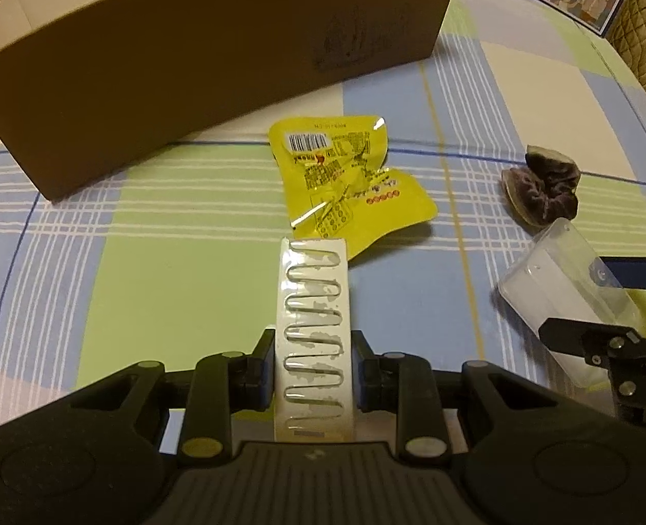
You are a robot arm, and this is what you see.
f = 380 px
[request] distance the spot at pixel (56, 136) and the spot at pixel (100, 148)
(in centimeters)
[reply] 3.3 centimeters
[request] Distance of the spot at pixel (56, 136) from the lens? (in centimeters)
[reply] 17.3 centimeters
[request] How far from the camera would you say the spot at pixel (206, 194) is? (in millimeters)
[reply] 226 millimeters
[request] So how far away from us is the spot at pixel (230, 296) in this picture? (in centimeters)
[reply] 19.9 centimeters
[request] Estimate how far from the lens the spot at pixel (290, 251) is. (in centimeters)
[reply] 14.9 centimeters
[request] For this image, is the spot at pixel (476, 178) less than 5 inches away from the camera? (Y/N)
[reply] N
